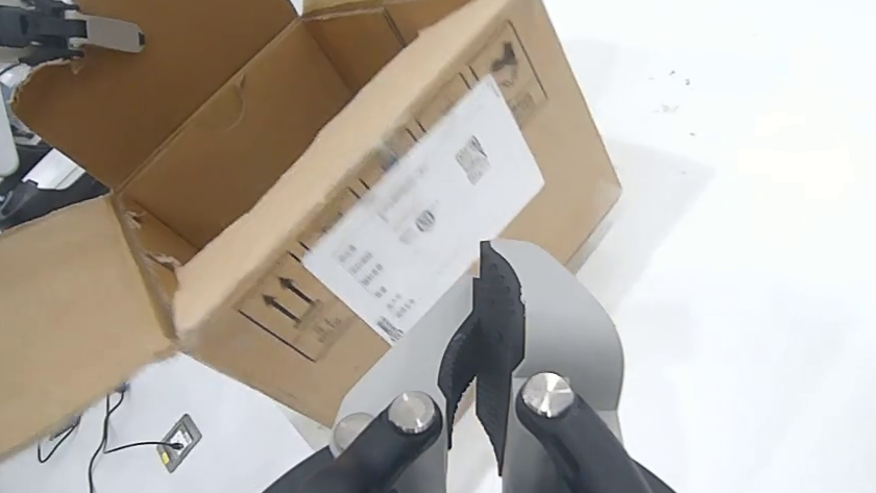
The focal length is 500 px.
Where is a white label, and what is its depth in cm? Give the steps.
Position in the image: (460, 186)
Endpoints: (345, 303), (518, 128)
Apparent span = sqrt((518 - 345)**2 + (303 - 128)**2) = 246 px
Actual span ~ 12.6 cm
Distance from the camera = focal length * actual span / apparent span = 500 * 12.6 / 246 = 25.6 cm
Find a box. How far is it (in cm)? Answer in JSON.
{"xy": [261, 125], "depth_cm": 41.0}
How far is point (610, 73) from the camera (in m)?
0.475
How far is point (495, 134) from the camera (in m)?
0.255
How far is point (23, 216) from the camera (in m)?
1.732
